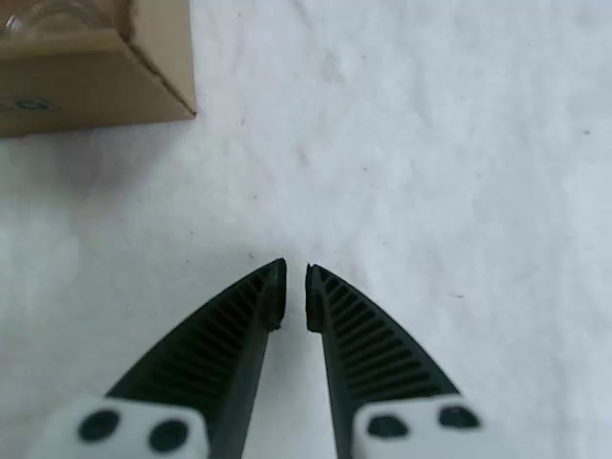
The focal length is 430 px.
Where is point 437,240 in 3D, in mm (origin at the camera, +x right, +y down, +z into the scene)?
(43, 4, 148)

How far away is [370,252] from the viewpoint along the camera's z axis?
0.487 feet

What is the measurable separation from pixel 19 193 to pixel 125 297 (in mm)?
55

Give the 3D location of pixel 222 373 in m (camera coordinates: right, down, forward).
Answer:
(-0.019, 0.030, 0.091)

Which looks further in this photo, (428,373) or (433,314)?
(433,314)

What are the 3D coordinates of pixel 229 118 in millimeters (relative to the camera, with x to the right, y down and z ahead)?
(-30, -40, 154)

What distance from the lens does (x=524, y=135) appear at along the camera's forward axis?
151mm

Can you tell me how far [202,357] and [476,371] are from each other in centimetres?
9.4

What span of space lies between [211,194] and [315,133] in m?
0.04

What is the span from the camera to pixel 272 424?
5.69 inches

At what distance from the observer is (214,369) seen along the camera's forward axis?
0.09 meters

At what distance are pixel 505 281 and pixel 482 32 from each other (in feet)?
0.29

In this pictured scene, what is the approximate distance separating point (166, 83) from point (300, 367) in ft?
0.32

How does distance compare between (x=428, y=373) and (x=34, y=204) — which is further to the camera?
(x=34, y=204)

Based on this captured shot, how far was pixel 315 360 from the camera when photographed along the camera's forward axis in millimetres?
146

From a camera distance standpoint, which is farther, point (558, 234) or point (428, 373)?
point (558, 234)

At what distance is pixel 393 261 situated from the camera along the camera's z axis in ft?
0.49

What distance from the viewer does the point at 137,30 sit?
10.2 centimetres

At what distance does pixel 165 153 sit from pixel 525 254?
13.0cm

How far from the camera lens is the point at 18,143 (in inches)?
6.16

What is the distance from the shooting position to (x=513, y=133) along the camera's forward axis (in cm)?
15.1
